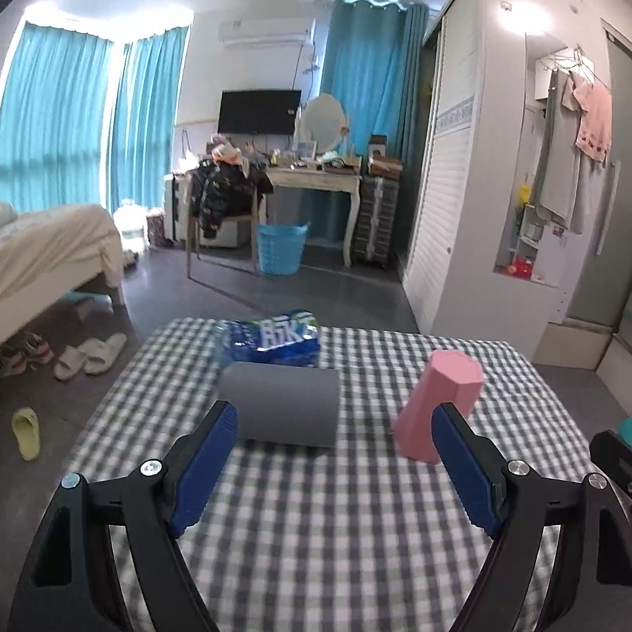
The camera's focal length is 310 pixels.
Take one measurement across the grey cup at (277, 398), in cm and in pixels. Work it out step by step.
Physical span ≈ 6.8 cm
Edge pixels: (274, 443), (281, 365)
Span in pixels = √((281 − 274)² + (443 − 365)²) = 78 px
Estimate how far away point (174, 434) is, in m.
0.256
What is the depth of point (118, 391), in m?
0.286
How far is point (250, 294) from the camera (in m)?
1.755
